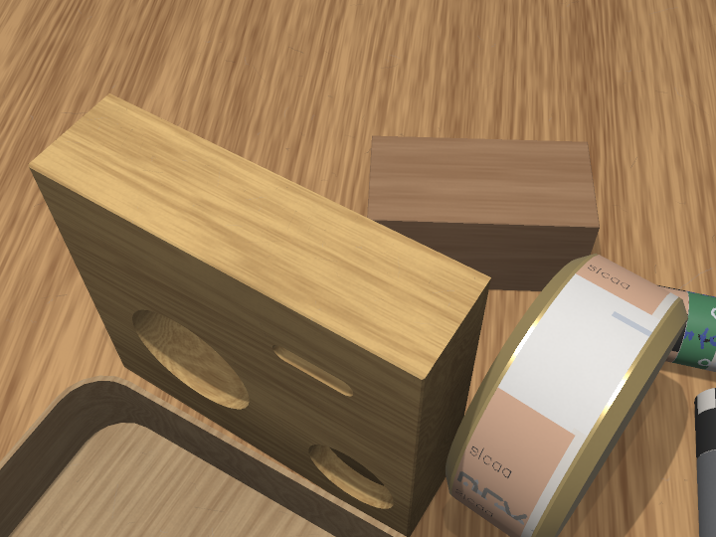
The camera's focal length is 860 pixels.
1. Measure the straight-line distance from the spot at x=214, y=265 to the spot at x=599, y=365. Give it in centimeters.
10
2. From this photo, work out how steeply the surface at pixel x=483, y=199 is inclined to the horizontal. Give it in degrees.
0
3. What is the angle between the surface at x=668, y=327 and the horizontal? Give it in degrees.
48
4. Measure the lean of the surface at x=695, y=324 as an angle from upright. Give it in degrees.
63
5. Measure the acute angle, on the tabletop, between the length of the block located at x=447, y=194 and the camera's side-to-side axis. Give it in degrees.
3
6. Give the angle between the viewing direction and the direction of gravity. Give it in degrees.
36
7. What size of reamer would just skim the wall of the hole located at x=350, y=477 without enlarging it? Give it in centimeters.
3
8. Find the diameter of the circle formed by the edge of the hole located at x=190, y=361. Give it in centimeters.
5
